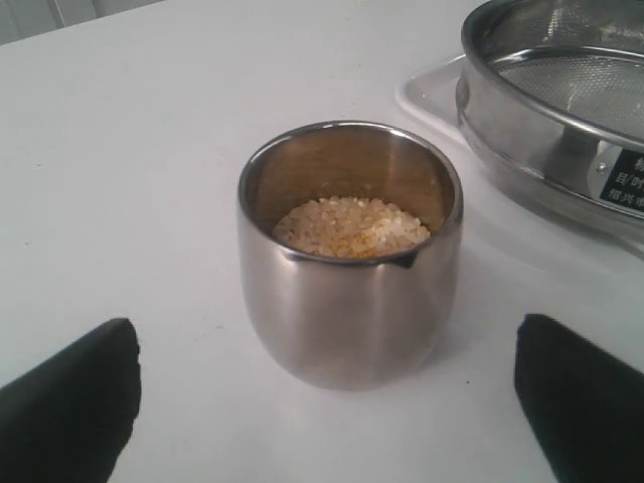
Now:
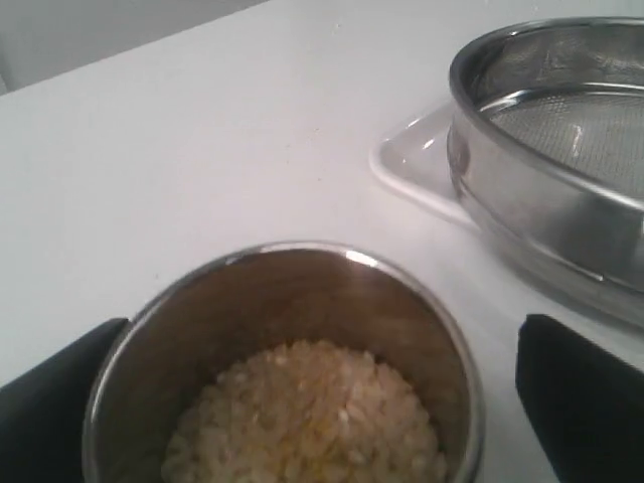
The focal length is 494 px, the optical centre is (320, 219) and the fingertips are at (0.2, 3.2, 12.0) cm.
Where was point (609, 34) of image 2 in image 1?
[613, 5]
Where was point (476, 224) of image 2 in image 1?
[468, 146]
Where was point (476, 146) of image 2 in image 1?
[475, 85]
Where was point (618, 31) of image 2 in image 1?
[622, 3]
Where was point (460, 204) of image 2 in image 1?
[459, 130]
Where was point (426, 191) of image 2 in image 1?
[435, 118]
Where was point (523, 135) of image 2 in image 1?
[524, 86]
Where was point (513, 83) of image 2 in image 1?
[520, 42]
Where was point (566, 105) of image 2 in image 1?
[569, 65]
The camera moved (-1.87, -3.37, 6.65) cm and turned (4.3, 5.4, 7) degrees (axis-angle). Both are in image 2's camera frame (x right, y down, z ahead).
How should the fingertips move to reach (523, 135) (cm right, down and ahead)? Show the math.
Match in image 1: (524, 86)
Lens distortion: small
Corrected for the turn = (524, 86) rotated by (-4.3, -5.4, -7) degrees = (454, 109)
Parallax in x = 454 - 523 = -69 px
Pixels from centre = 454 - 320 = 134 px
Depth = (focal length · move right - pixels from centre · move ahead) / parallax = (494 · (-1.87) - 134 · 6.65) / (-69) = (-923.78 - 891.1) / (-69) = -1814.88 / (-69) = 26.3 cm
Right of the camera = (x - centre x) · depth / focal length = (523 - 320) · 26.3 / 494 = 10.8 cm
Down from the camera = (y - centre y) · depth / focal length = (135 - 219) · 26.3 / 494 = -4.5 cm
From the fingertips = (right, down, depth) - fingertips = (10.8, -4.5, 26.3) - (0.2, 3.2, 12.0) = (10.6, -7.7, 14.3) cm
Between the fingers? no
